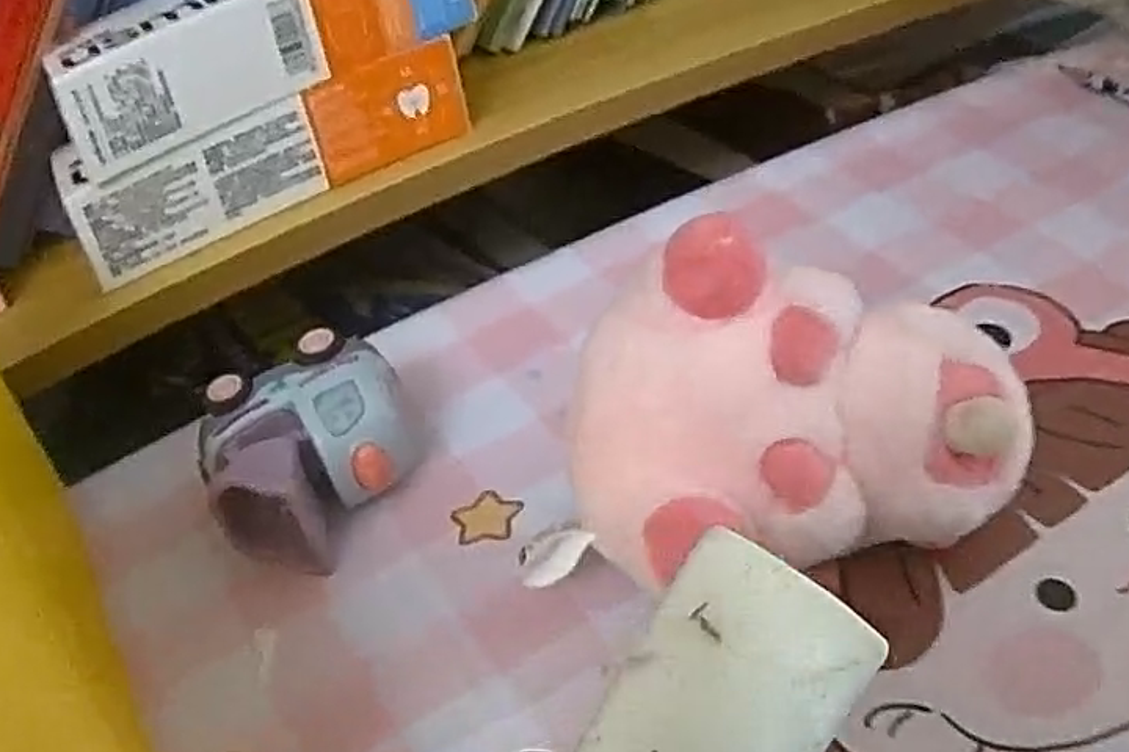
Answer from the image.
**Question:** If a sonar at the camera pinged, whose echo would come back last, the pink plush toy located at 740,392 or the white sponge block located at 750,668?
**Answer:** the pink plush toy

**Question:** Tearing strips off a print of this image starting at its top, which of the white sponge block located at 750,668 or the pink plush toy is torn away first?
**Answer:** the pink plush toy

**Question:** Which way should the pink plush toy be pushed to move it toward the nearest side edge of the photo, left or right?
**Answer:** right

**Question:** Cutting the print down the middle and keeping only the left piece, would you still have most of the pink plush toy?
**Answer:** no

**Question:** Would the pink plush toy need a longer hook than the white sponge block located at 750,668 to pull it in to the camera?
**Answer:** yes

